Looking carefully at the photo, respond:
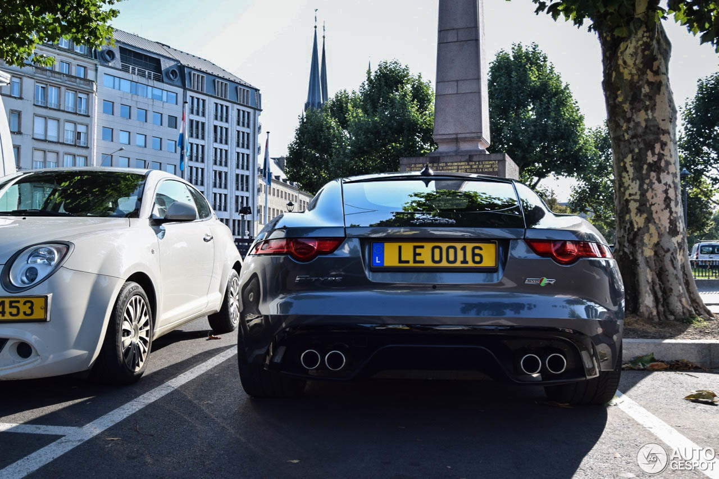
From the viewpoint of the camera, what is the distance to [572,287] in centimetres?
334

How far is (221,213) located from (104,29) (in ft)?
219

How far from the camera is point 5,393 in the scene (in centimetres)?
420

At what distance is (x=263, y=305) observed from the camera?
343cm

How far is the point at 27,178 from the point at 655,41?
6127 mm

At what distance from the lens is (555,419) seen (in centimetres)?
373

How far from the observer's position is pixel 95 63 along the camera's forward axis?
205 ft

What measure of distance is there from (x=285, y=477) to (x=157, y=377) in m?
2.30

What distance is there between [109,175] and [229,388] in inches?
82.6

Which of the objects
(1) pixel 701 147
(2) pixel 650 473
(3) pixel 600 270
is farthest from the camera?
(1) pixel 701 147

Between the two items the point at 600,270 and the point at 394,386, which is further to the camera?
the point at 394,386

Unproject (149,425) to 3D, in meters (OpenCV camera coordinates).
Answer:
(-1.08, 0.96, 3.54)

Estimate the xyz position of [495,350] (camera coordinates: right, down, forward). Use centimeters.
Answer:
(65, 53, 325)

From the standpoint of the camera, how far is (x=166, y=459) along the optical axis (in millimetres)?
2994

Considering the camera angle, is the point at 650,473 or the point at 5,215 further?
the point at 5,215

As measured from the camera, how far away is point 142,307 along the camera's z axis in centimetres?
466

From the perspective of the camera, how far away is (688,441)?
336 cm

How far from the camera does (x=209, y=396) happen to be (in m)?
4.21

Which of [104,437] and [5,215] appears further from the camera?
[5,215]

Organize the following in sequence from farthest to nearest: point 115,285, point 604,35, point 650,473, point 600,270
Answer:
point 604,35 → point 115,285 → point 600,270 → point 650,473

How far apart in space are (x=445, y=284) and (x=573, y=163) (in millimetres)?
35866

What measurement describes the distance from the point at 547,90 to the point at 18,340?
124 ft

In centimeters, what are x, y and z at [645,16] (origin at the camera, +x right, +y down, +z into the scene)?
(295, -230, 706)
